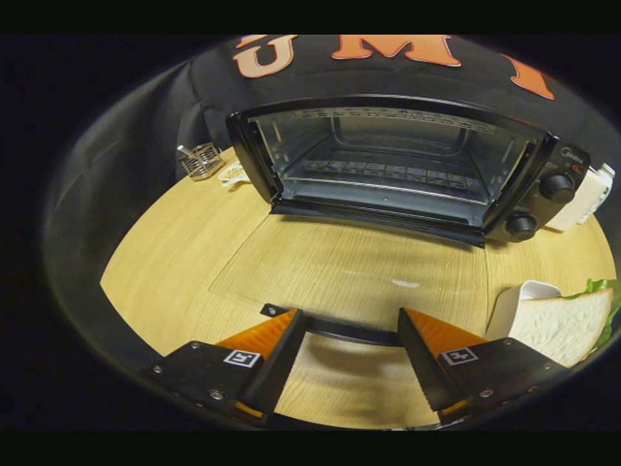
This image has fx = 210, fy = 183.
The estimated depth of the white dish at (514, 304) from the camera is 12.0 cm.
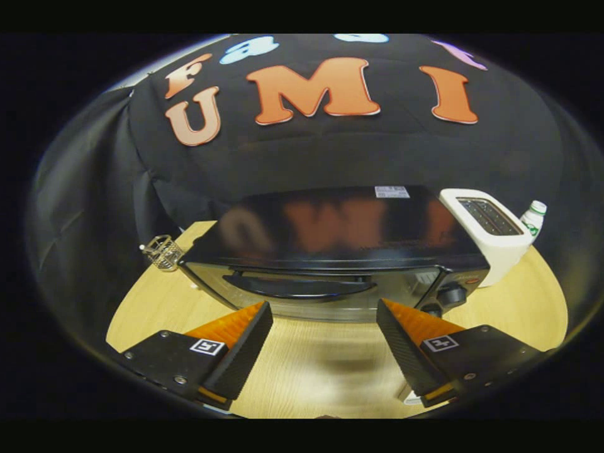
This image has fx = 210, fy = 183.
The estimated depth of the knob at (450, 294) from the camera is 16.6 cm.
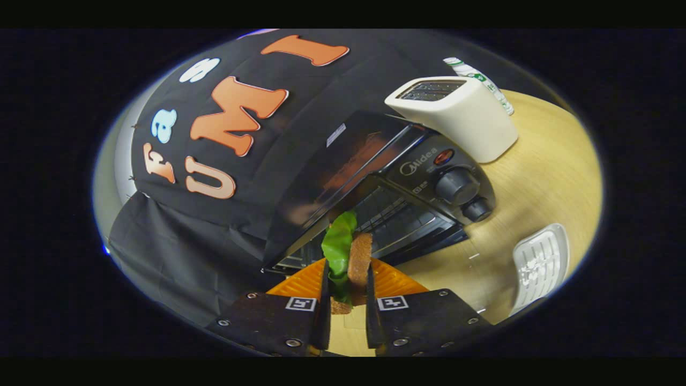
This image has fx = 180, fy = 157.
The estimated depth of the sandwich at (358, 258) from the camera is 12.3 cm.
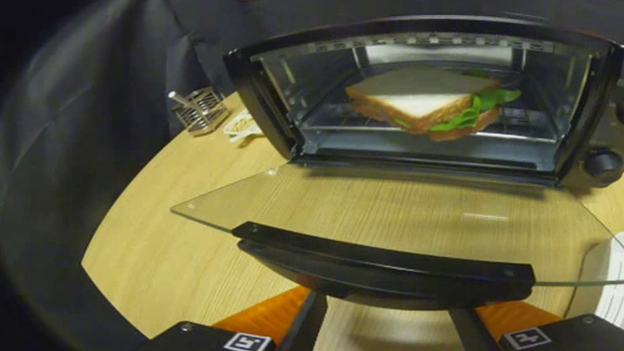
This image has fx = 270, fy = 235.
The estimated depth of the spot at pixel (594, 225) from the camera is 14.5 cm.
